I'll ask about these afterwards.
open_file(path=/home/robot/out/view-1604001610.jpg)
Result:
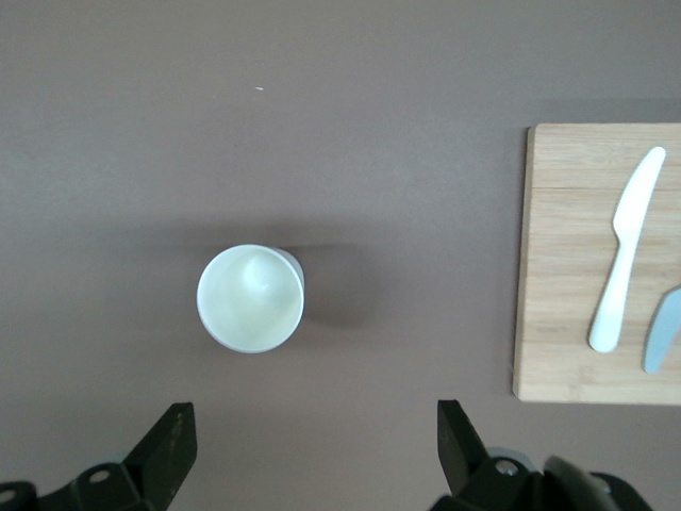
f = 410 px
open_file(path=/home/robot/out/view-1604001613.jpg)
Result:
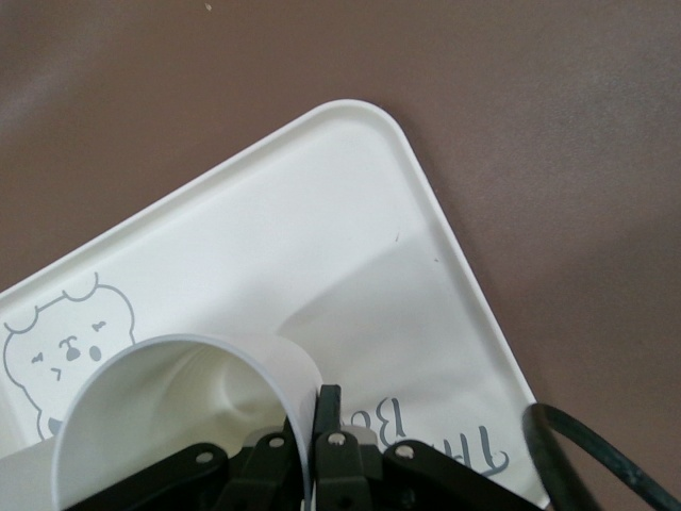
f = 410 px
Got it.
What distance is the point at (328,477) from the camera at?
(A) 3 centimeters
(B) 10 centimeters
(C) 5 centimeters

(B)

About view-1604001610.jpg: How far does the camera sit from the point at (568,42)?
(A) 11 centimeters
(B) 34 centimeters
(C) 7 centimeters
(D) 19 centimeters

(B)

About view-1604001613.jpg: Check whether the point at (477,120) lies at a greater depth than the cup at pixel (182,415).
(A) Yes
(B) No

(A)

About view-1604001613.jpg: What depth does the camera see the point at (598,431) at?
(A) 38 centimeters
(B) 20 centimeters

(B)

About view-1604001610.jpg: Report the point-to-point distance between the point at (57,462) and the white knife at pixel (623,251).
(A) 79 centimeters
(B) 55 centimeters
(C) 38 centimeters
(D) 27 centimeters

(B)

